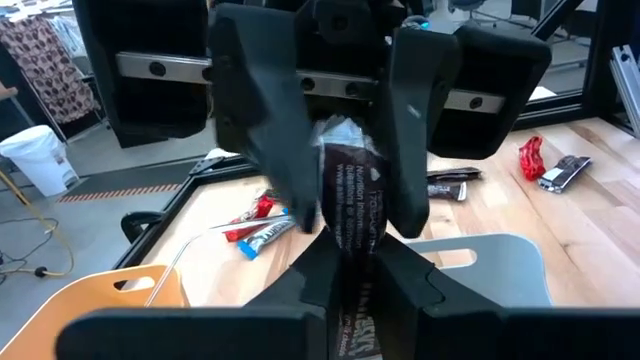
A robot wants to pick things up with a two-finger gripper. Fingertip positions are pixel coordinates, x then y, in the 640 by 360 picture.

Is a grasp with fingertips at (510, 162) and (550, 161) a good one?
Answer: Yes

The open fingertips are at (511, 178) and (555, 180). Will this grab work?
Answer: No

